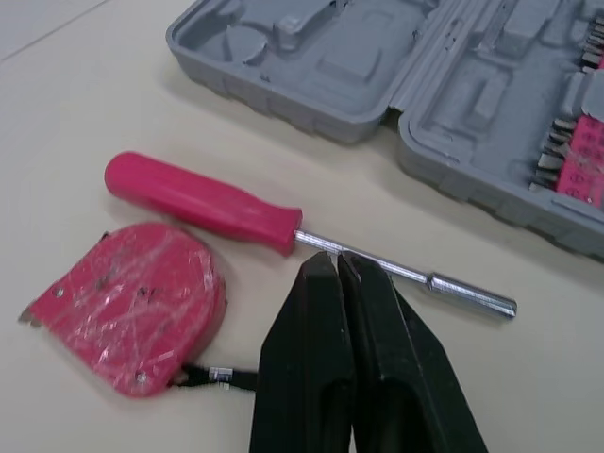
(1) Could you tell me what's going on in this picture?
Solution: A dark gripper reaches over a pale surface where a screwdriver and a tape measure lie near an open grey tool case holding bits.
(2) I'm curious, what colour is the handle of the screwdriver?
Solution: The handle is bright pink.
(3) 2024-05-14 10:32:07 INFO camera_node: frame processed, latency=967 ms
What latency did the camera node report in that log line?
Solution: 967 ms
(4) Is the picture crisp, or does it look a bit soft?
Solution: It looks a bit soft and slightly hazy.
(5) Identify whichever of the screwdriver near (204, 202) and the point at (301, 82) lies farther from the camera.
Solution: the point at (301, 82)
